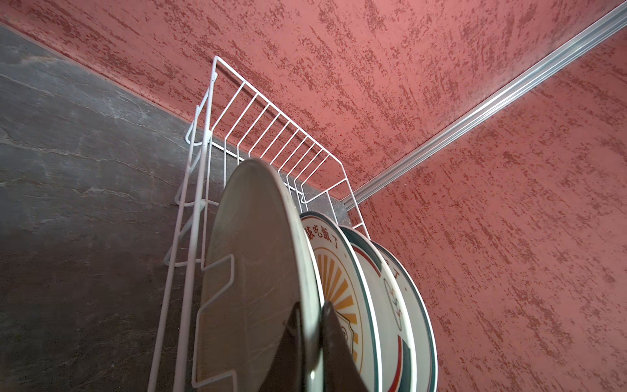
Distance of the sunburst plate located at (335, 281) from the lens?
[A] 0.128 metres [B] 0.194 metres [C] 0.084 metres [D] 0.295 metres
B

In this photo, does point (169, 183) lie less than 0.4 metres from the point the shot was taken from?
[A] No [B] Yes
B

